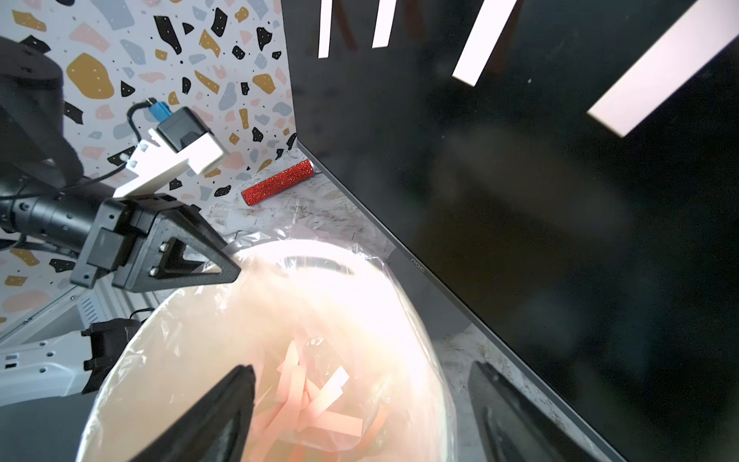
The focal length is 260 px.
**Question:** How far does the hand have to reach forward to get level with the plastic liner (cm)? Leave out the unit.
**Answer:** 17.4

**Question:** The gripper tips — how far from the strip at pixel (658, 79) (cm)? Leave out the unit.
**Answer:** 17.8

**Question:** Sighting down the gripper, is the plastic liner within 5 centimetres of that line?
**Answer:** No.

